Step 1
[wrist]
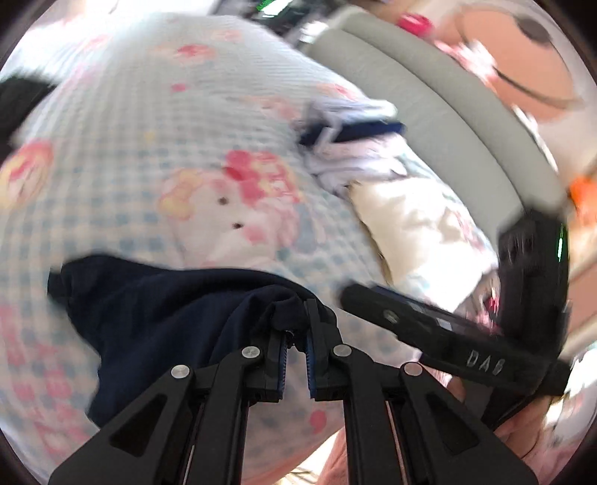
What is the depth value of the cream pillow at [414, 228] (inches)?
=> 14.9
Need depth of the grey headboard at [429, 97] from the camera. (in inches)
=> 25.2
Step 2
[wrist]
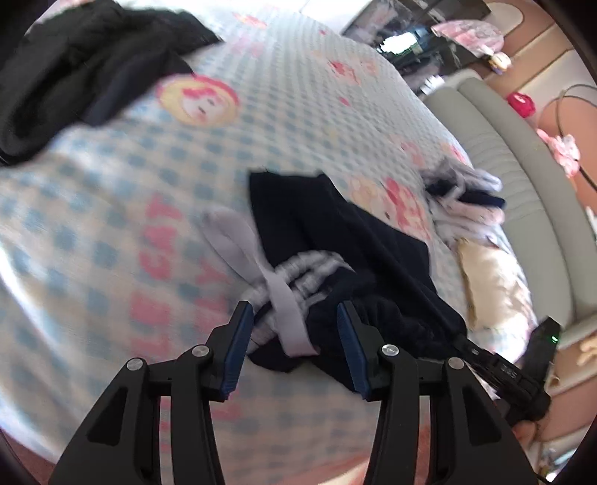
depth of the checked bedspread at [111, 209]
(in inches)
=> 4.6
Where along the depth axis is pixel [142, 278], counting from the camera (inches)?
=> 4.7
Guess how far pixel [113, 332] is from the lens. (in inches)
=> 3.8
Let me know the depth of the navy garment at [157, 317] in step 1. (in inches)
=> 5.9
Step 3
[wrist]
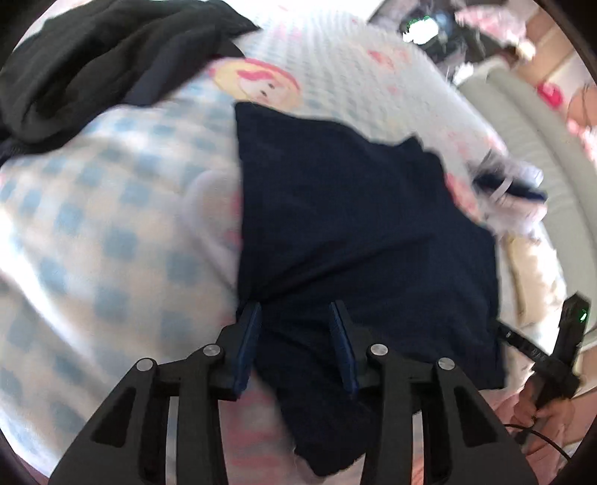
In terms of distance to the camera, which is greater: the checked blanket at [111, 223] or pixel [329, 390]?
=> pixel [329, 390]
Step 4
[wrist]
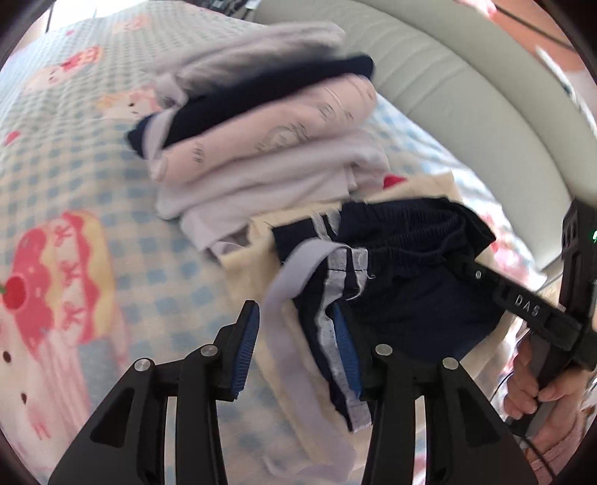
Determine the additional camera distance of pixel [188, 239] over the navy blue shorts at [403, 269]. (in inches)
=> 1.8
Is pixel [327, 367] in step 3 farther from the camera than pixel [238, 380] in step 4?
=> yep
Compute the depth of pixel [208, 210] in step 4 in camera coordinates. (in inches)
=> 6.9
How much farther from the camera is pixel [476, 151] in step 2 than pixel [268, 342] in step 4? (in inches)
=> 24.3
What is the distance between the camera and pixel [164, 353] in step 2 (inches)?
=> 4.4
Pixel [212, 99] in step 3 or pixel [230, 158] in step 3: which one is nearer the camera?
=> pixel [230, 158] in step 3
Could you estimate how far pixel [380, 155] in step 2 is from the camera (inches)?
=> 15.6
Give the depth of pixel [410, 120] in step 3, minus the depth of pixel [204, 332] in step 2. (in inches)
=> 8.9
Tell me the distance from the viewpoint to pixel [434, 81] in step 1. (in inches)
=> 24.6
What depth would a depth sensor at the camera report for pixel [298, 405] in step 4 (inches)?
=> 4.7
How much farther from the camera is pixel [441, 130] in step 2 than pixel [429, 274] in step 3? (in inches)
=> 20.7
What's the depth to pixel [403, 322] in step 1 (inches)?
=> 4.0
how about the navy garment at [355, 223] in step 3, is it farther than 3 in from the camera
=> yep
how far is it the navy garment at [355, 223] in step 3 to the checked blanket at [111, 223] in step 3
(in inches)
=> 6.0
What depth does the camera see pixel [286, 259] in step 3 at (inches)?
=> 5.1
